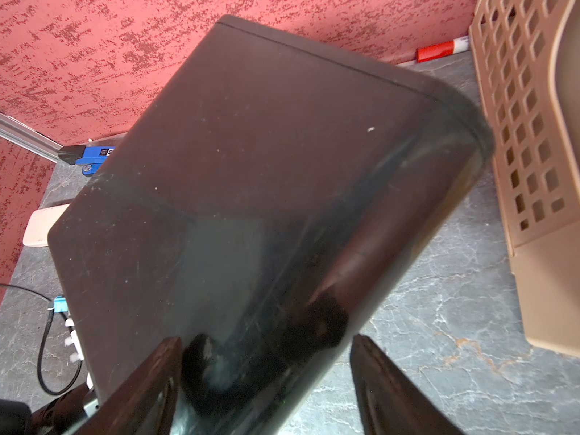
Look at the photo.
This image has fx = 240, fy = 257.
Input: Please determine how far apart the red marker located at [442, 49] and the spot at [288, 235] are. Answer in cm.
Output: approx 34.7 cm
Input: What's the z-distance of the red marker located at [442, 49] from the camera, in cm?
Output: The red marker located at [442, 49] sits about 31.7 cm away.
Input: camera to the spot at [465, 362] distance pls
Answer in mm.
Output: I'd estimate 222 mm.
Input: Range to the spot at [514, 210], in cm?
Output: Close to 22.9 cm.
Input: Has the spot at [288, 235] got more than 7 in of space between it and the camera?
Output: nope
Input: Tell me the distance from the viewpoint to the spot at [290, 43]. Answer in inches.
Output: 5.5 in or so.
